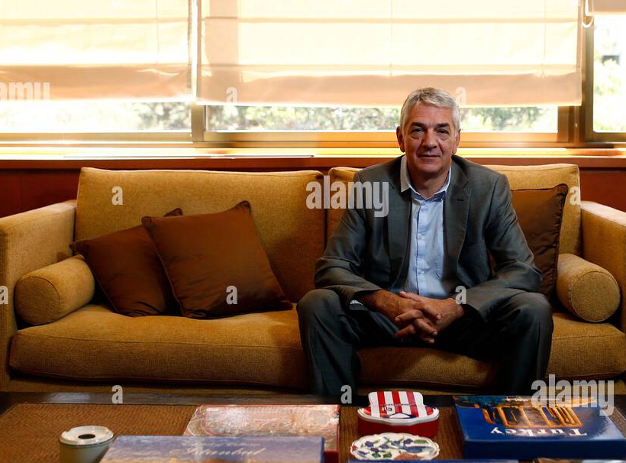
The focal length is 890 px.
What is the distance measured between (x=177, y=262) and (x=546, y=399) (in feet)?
4.45

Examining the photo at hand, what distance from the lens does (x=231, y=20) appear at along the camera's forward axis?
3700 millimetres

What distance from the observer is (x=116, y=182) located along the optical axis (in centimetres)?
317

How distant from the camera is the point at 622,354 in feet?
8.18

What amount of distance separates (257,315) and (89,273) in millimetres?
564

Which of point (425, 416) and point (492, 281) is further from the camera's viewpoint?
point (492, 281)

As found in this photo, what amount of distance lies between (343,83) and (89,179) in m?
1.14

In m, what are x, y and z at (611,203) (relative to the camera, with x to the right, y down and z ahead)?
(1.16, -0.11, 3.45)

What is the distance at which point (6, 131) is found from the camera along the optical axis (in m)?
3.89

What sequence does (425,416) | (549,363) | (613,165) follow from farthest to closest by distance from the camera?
1. (613,165)
2. (549,363)
3. (425,416)

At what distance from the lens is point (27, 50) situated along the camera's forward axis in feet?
12.3

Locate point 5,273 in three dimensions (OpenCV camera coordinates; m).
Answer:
(-0.89, 0.12, 2.63)

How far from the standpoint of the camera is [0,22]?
3.76 meters

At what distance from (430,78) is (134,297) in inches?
63.1

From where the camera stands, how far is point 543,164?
3.33m

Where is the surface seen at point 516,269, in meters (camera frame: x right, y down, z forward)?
(0.60, 0.11, 2.61)

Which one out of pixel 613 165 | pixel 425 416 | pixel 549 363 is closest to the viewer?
pixel 425 416

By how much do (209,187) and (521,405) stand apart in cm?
163

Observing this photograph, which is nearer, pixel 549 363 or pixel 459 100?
pixel 549 363

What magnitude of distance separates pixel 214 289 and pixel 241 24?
4.50 ft

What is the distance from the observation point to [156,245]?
2879 millimetres

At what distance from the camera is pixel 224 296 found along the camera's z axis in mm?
2794

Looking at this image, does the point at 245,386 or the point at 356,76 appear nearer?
the point at 245,386
